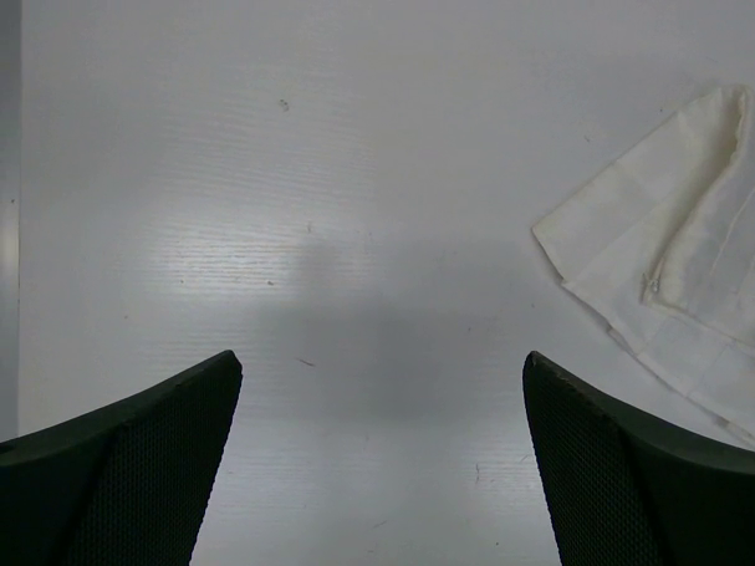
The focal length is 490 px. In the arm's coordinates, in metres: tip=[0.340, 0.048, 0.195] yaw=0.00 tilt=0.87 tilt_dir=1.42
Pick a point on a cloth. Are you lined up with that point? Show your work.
Cloth: pixel (676, 243)
Going straight down, the gripper lands at: (343, 322)
Gap right in the picture ≈ 0.250 m
Gap up in the picture ≈ 0.059 m
Picture right, in the arm's axes = (cos(yaw), sin(yaw)) = (cos(0.00), sin(0.00)) = (1.000, 0.000)
Picture up, in the arm's axes = (-sin(yaw), cos(yaw)) = (0.000, 1.000)
Move = gap right × picture right + gap up × picture up = 0.250 × (1.000, 0.000) + 0.059 × (0.000, 1.000) = (0.250, 0.059) m
Goal = tip + move = (0.340, 0.048) + (0.250, 0.059) = (0.590, 0.107) m
Distance to move = √(0.250² + 0.059²) = 0.257 m
Lined up (within 0.02 m)? 0.257 ≥ 0.02, so no
